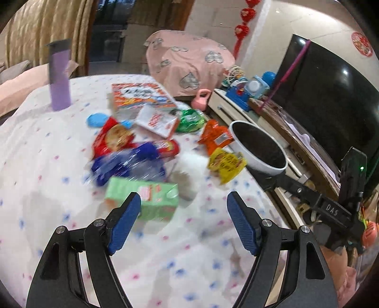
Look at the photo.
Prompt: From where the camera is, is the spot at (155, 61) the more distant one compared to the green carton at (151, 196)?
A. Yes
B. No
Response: A

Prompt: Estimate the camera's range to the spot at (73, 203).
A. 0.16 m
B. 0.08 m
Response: A

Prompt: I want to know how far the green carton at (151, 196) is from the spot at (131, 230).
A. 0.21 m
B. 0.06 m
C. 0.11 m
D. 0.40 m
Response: B

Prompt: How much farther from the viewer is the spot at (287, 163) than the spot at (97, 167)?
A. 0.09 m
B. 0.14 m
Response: B

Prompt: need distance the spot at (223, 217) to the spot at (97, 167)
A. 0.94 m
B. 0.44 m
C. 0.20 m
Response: C

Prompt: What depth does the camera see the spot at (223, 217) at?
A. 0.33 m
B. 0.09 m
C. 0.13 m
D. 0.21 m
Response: D

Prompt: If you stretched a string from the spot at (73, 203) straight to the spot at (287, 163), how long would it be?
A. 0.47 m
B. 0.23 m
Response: A

